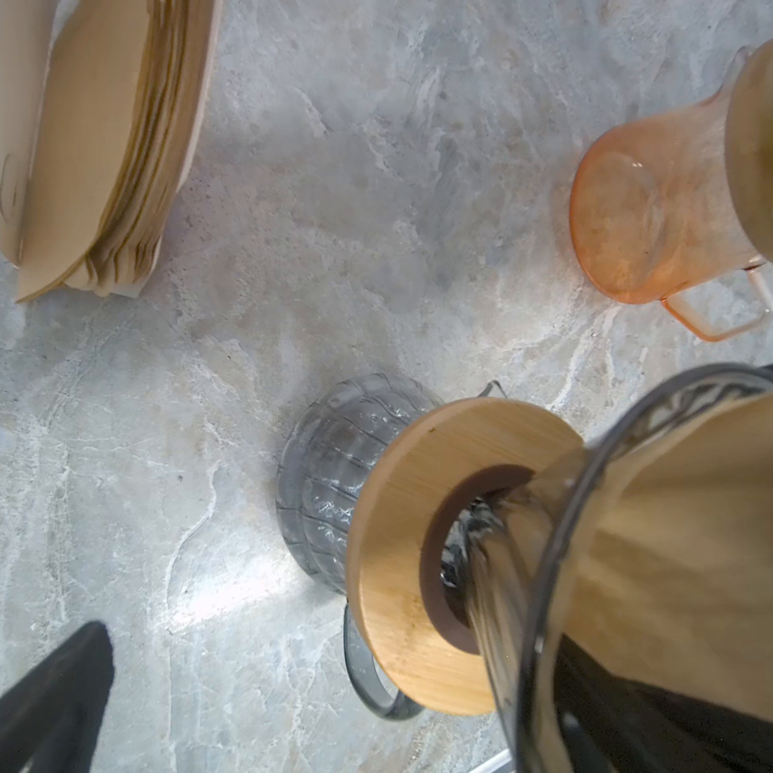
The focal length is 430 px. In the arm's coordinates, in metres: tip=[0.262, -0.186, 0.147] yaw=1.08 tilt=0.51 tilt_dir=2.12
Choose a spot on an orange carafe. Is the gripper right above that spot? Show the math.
Orange carafe: pixel (665, 214)
Spot straight below the gripper: (245, 491)
Offset right in the image ≈ 0.213 m
Offset up in the image ≈ 0.136 m
Image right, in the arm's axes = (cos(yaw), sin(yaw)) = (cos(1.08), sin(1.08)) = (0.471, 0.882)
Image up, in the arm's axes = (-sin(yaw), cos(yaw)) = (-0.882, 0.471)
Move = offset right × image right + offset up × image up = 0.213 × (0.471, 0.882) + 0.136 × (-0.882, 0.471) = (-0.020, 0.252) m
Goal = tip + move = (0.262, -0.186) + (-0.020, 0.252) = (0.242, 0.066) m
Distance to move = √((-0.020)² + 0.252²) = 0.253 m
Lined up (within 0.02 m)? 0.253 ≥ 0.02, so no
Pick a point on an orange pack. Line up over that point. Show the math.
Orange pack: pixel (89, 147)
Spot straight below the gripper: (245, 491)
Offset right in the image ≈ -0.060 m
Offset up in the image ≈ 0.134 m
Image right, in the arm's axes = (cos(yaw), sin(yaw)) = (cos(1.08), sin(1.08)) = (0.471, 0.882)
Image up, in the arm's axes = (-sin(yaw), cos(yaw)) = (-0.882, 0.471)
Move = offset right × image right + offset up × image up = -0.060 × (0.471, 0.882) + 0.134 × (-0.882, 0.471) = (-0.146, 0.010) m
Goal = tip + move = (0.262, -0.186) + (-0.146, 0.010) = (0.116, -0.176) m
Distance to move = √((-0.146)² + 0.010²) = 0.146 m
Lined up already (within 0.02 m)? 0.146 ≥ 0.02, so no
